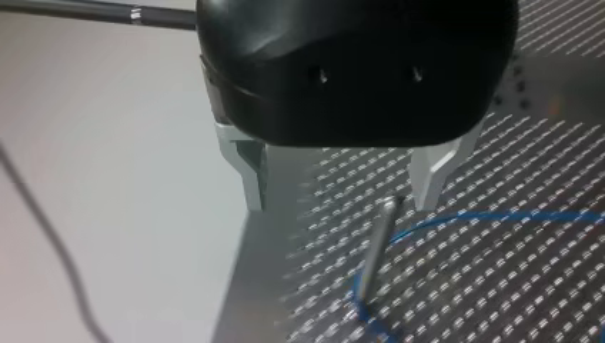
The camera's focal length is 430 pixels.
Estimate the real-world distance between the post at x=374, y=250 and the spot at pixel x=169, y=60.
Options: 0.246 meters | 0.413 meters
0.413 meters
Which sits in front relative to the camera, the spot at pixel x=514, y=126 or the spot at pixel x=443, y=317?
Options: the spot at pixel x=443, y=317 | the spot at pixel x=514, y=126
the spot at pixel x=443, y=317
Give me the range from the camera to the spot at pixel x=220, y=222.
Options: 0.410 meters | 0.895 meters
0.410 meters
